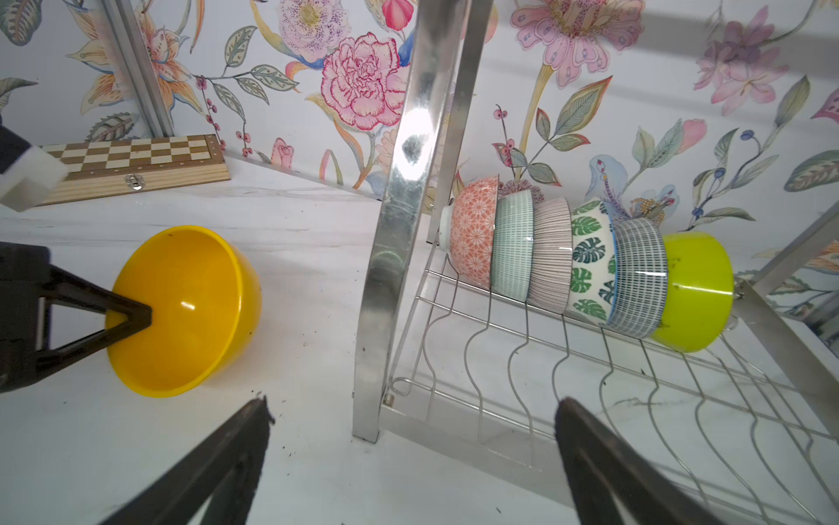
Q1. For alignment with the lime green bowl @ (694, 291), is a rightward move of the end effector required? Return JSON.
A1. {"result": true}

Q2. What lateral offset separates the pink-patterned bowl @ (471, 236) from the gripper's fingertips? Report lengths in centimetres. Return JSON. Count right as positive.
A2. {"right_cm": 6.2}

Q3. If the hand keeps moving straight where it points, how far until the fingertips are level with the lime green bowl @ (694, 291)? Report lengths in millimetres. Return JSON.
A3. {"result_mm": 143}

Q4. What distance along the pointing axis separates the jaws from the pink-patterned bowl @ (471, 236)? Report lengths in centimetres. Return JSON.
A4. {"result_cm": 18.9}

